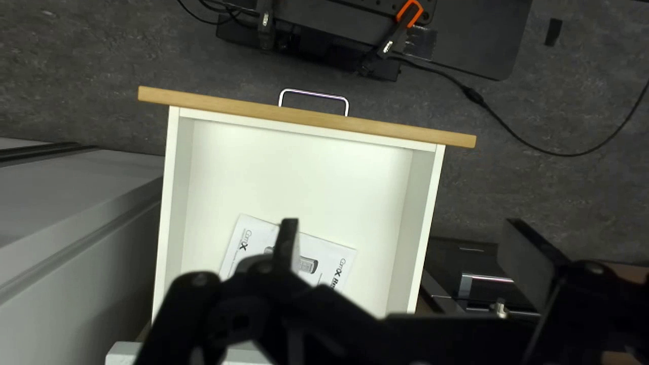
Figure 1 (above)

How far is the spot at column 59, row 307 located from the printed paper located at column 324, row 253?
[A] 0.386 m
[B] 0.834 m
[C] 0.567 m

[A]

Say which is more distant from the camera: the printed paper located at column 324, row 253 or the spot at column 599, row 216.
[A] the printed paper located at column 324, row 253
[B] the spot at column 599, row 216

[B]

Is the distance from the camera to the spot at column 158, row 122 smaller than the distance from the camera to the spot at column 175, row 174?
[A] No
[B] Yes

[A]

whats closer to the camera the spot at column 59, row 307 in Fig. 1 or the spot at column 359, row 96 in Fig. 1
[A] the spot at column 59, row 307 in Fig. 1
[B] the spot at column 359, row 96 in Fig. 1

[A]

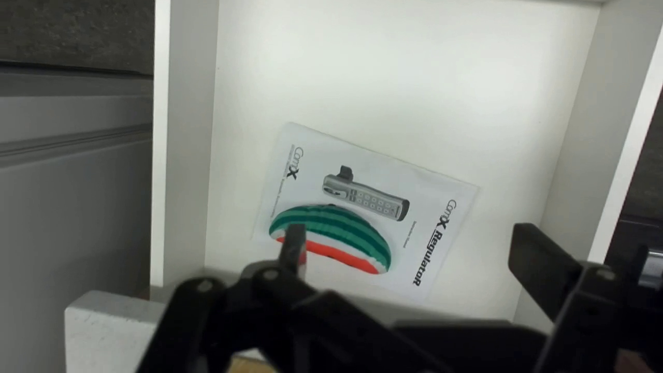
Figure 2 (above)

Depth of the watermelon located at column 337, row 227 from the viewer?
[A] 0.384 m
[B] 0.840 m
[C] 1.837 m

[A]

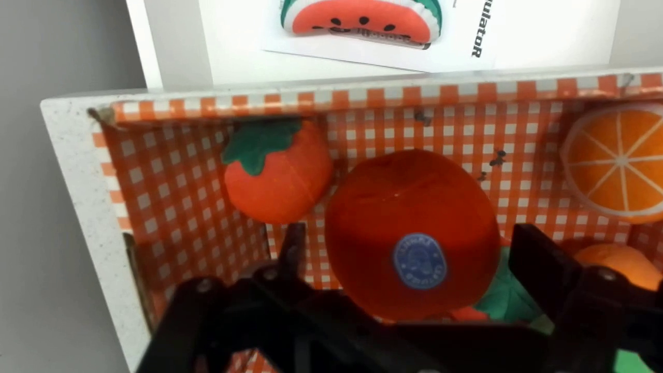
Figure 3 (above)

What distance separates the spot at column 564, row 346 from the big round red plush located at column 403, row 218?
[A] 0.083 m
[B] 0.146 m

[A]

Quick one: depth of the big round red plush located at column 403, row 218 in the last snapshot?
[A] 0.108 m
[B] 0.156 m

[B]

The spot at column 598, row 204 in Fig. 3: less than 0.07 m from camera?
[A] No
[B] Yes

[A]

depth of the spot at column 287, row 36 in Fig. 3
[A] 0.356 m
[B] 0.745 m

[A]

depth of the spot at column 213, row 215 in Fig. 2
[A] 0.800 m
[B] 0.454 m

[B]

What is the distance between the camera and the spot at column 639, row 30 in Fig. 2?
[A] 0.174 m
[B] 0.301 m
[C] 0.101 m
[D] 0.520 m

[B]

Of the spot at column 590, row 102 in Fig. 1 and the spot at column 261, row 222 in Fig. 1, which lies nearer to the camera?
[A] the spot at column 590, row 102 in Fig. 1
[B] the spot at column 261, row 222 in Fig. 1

[B]

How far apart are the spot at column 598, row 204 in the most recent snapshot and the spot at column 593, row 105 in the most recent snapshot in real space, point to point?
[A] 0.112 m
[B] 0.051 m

[B]

